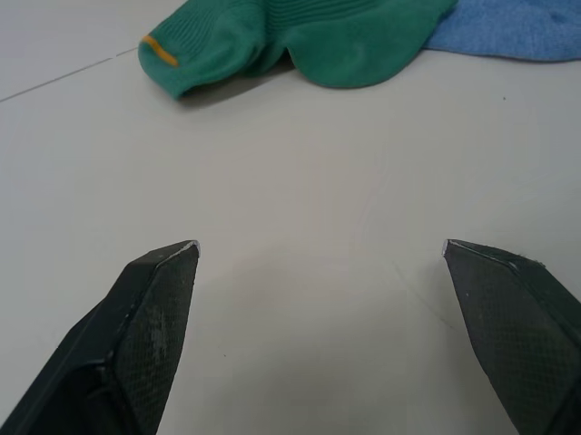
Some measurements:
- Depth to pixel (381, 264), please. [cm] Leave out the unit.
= 11.4
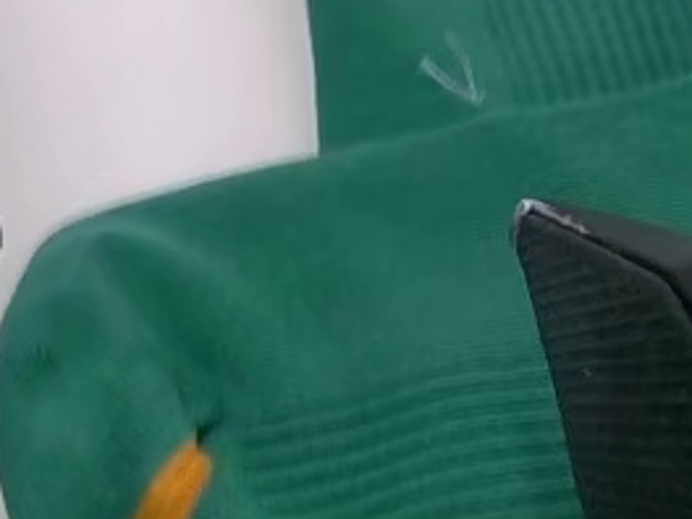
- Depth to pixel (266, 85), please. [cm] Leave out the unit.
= 19.4
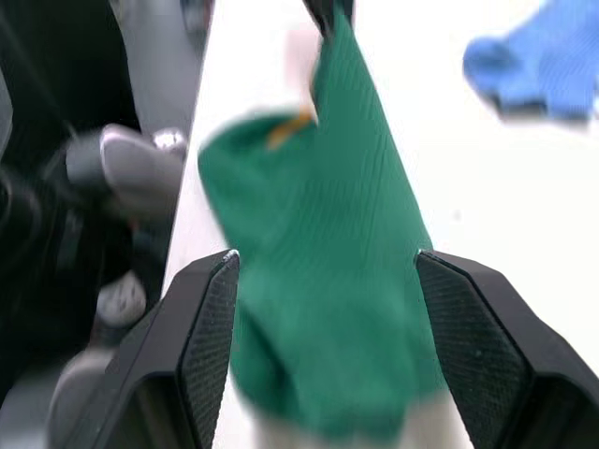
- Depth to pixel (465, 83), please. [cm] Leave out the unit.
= 26.1
